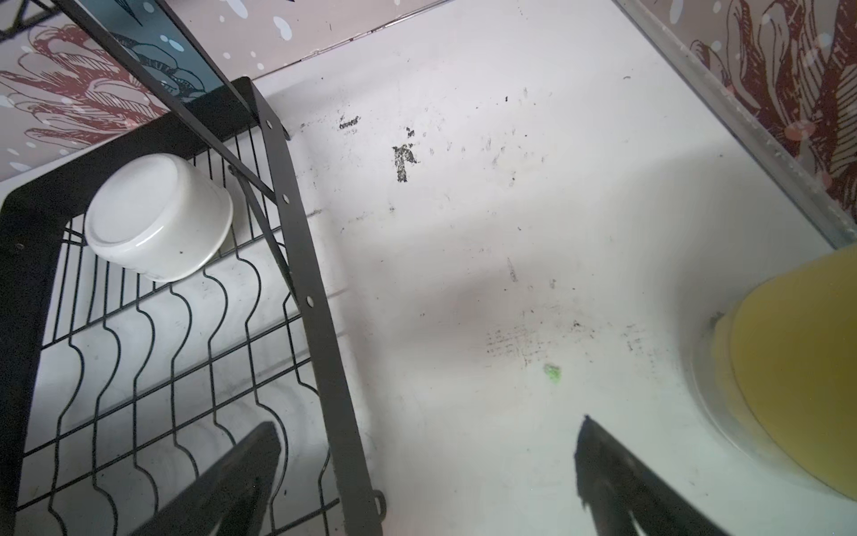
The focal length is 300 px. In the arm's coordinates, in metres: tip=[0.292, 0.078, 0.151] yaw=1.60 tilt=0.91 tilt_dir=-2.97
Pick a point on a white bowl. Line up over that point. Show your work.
White bowl: pixel (157, 215)
Where the gripper would land: (460, 420)
Offset right in the image ~ -0.236 m
Offset up in the image ~ 0.147 m
Image right, in the arm's axes = (cos(yaw), sin(yaw)) = (cos(1.60), sin(1.60)) = (-0.029, 1.000)
Image up, in the arm's axes = (-sin(yaw), cos(yaw)) = (-1.000, -0.029)
Move = offset right * image right + offset up * image up = -0.236 * (-0.029, 1.000) + 0.147 * (-1.000, -0.029) = (-0.140, -0.240) m
New position = tip + move = (0.292, 0.078) + (-0.140, -0.240) = (0.152, -0.162) m
Length of the move = sqrt((-0.140)**2 + (-0.240)**2) = 0.278 m
Lined up to begin with (within 0.02 m)? 0.278 >= 0.02, so no
